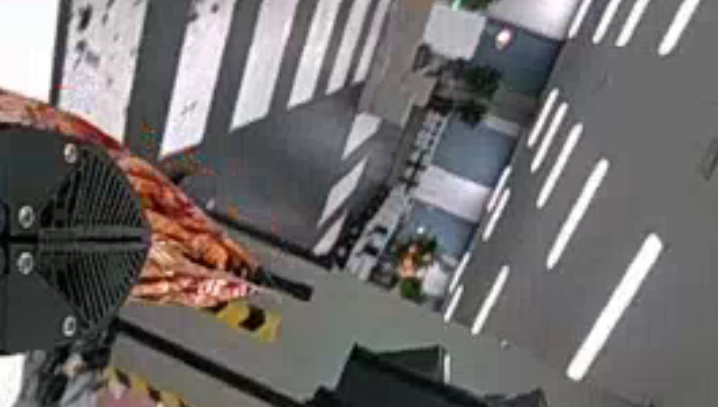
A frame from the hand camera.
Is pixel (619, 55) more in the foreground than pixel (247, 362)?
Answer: no
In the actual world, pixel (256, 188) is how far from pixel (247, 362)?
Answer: approx. 1.83 m
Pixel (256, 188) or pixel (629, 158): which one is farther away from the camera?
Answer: pixel (629, 158)
